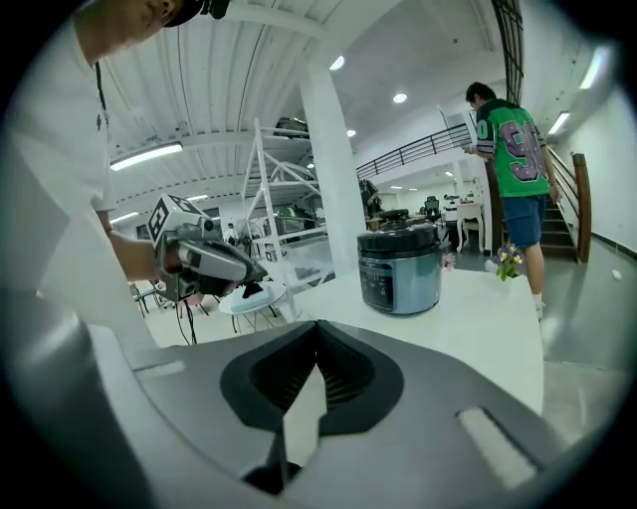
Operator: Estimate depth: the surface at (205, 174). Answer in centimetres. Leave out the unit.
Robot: 306.8
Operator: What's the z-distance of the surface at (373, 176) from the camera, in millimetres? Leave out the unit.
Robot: 6970
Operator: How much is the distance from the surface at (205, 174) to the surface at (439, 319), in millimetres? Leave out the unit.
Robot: 4711
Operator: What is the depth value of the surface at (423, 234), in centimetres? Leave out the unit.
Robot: 32.0
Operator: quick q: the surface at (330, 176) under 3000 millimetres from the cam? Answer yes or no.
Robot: yes
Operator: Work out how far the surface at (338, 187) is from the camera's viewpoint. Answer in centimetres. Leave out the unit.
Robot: 110.6
